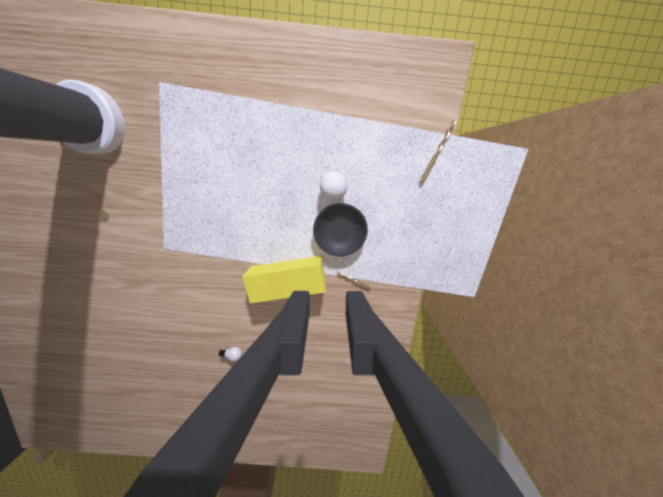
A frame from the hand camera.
Q1. Please report the distance between the lens and the bulb at (231, 353). [millimetres] Answer in JSON.
A1. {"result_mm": 458}

Q2. Is the coin at (102, 214) less than 200 mm from the camera? Answer in JSON.
A2. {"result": false}

Q3. Is the ball at (334, 185) nearer to the point the photo was taken from than the bowl at (340, 229)? Answer in JSON.
A3. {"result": true}

Q4. How much is the distance from the bowl at (340, 229) to the bulb at (231, 353)? [millimetres] Answer in JSON.
A4. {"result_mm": 291}

